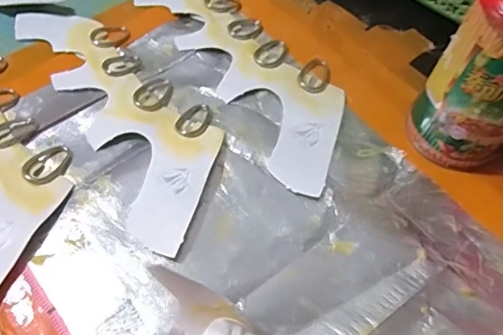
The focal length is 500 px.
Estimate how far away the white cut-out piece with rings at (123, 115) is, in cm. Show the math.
Endpoints: (29, 12), (173, 258)
Actual span ≈ 18.9 cm
Apparent span = sqrt((173 - 29)^2 + (258 - 12)^2) = 285 px
Depth = focal length * actual span / apparent span = 500 * 18.9 / 285 = 33.2 cm
